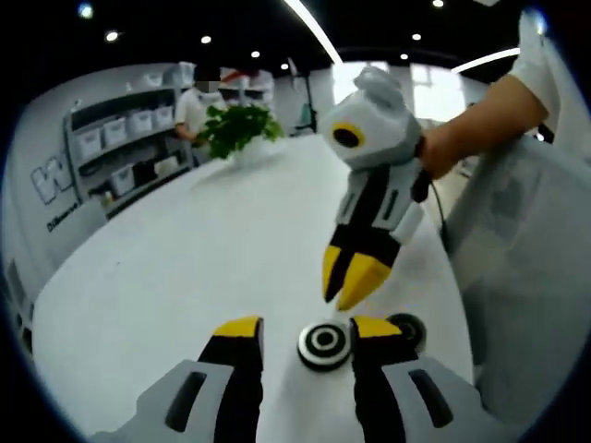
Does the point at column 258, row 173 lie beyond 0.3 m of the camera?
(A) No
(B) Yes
B

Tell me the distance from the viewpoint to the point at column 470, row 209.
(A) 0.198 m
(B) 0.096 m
A

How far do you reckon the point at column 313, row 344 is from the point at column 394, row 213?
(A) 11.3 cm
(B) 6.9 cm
A

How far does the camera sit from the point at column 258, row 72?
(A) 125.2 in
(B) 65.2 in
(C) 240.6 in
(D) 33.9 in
A

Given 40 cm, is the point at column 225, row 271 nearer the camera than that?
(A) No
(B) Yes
B

